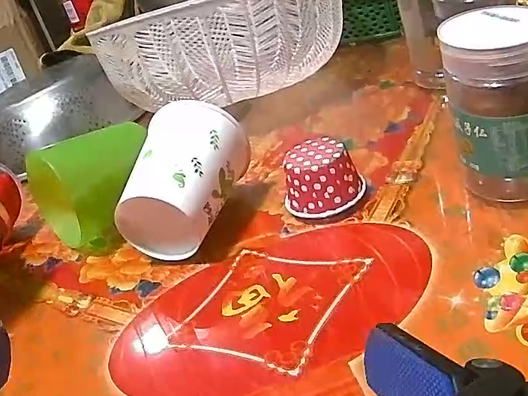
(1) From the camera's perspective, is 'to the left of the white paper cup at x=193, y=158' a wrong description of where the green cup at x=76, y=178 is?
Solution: no
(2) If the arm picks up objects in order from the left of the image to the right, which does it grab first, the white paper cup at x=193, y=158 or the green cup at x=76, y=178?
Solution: the green cup
